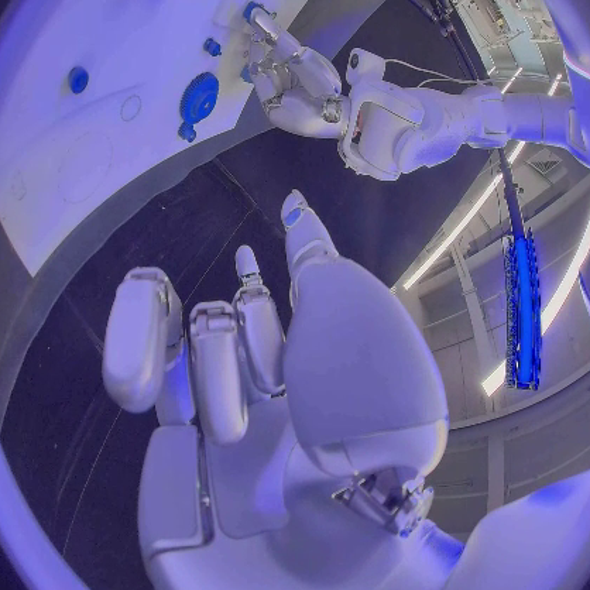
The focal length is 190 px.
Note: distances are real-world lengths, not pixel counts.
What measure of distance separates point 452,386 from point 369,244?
2346 mm

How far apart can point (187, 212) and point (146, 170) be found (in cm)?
66.3

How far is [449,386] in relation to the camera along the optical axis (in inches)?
81.57

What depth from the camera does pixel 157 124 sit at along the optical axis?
0.517ft

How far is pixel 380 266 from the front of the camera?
125.0 cm

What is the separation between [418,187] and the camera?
97.9 cm

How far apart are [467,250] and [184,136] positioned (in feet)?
13.300

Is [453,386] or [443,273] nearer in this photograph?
[453,386]

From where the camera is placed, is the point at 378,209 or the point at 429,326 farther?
the point at 429,326

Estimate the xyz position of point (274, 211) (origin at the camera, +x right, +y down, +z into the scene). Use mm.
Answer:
(-111, -357, 975)

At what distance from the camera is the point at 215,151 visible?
1.168ft

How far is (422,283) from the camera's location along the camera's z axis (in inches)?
113.94

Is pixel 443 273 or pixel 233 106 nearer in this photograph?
pixel 233 106

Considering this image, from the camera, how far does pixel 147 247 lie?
0.655m

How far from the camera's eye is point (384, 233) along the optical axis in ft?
3.727

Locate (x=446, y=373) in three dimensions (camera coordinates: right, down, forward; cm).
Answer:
(221.6, 96.0, 219.5)

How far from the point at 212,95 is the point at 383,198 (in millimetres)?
1095

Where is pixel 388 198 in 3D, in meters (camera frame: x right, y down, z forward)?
(0.575, -0.472, 1.025)

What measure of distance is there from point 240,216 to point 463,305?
3071mm

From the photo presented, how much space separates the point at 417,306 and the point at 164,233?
3354 millimetres

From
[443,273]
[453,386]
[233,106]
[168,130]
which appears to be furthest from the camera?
[443,273]

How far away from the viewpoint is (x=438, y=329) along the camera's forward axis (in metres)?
2.503

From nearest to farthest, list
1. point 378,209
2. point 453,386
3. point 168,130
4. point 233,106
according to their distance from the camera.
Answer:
point 168,130
point 233,106
point 378,209
point 453,386
